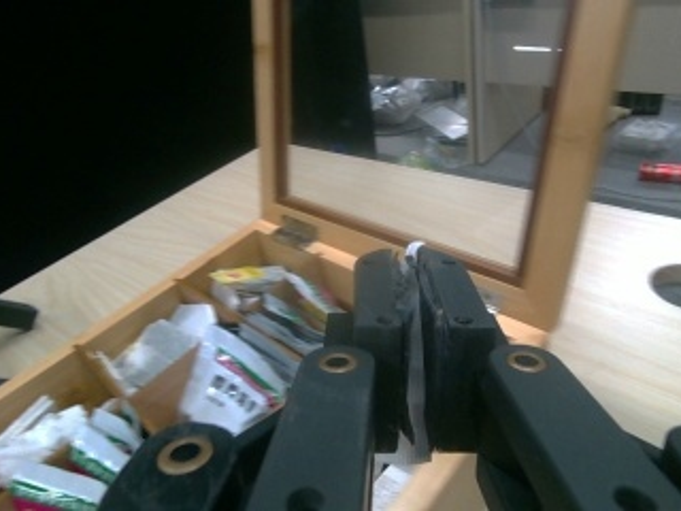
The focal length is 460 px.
**Question:** Depth to the spot at 50,250, please. (in mm) No need to be exact.
**Answer:** 793 mm, roughly.

**Question:** the camera and the spot at 126,111 less than 400 mm apart?
**Answer:** No.

**Question:** Let me know the depth of the spot at 252,328. (in mm) No need to be exact.
**Answer:** Somewhere near 257 mm.

